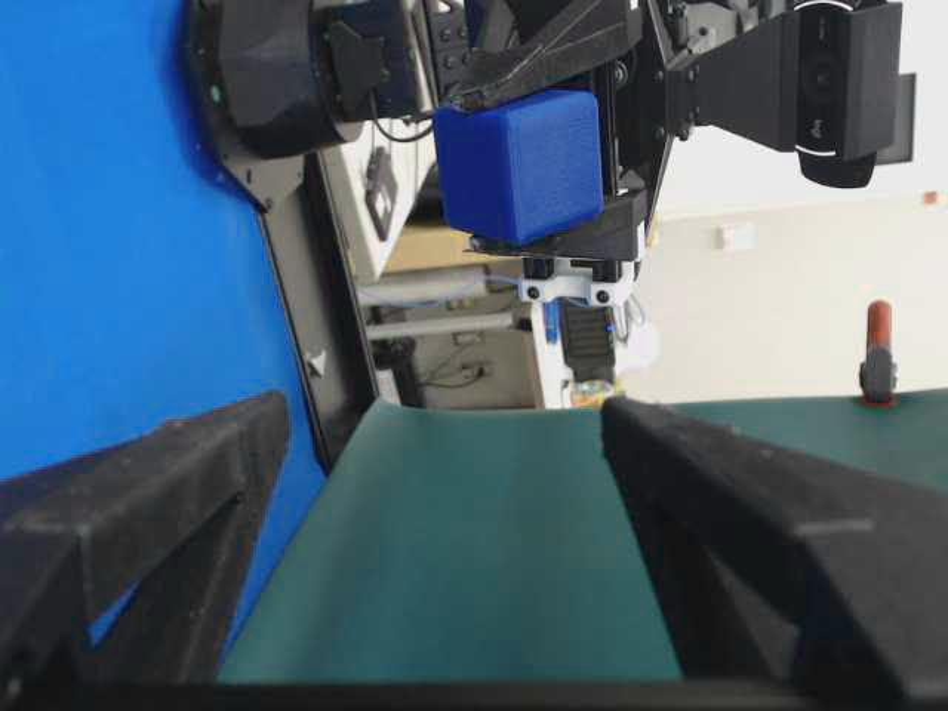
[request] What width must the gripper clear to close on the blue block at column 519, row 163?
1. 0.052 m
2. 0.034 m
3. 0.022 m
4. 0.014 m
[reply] 1.
